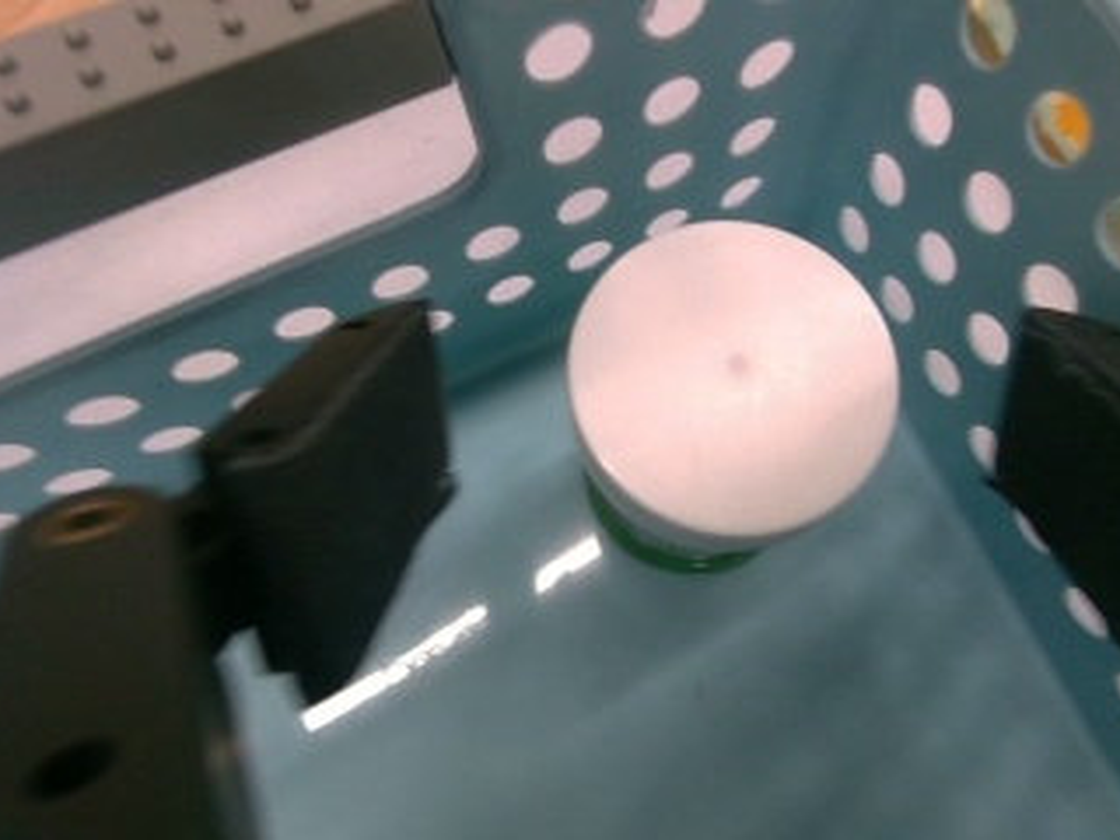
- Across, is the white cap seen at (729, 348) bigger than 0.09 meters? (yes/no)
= No.
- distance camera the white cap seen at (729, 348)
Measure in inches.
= 3.6
